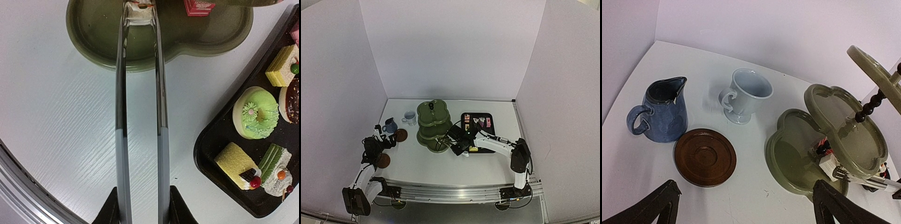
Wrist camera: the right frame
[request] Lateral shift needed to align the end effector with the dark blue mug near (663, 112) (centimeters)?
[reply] Left by 12 centimeters.
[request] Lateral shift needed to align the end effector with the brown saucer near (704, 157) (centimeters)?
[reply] Left by 7 centimeters.
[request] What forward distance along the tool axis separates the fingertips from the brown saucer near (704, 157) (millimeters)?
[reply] 137 millimeters.
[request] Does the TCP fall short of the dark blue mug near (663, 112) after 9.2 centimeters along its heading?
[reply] Yes.
